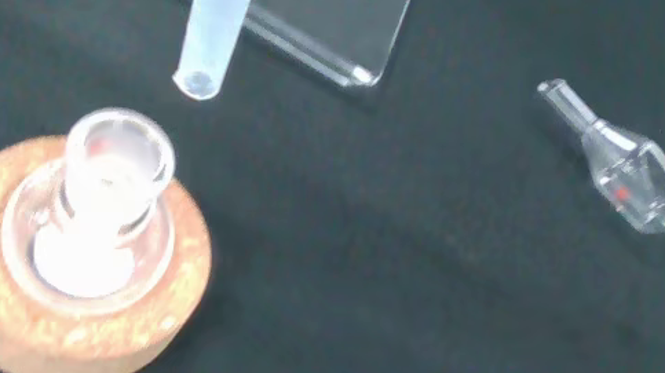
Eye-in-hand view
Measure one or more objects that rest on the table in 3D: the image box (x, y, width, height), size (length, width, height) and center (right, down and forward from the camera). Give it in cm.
- small pear-shaped glass flask: [1, 109, 174, 208]; [4.9, 4.0, 8.7]; [-7.4, 1.5, 26.9] cm

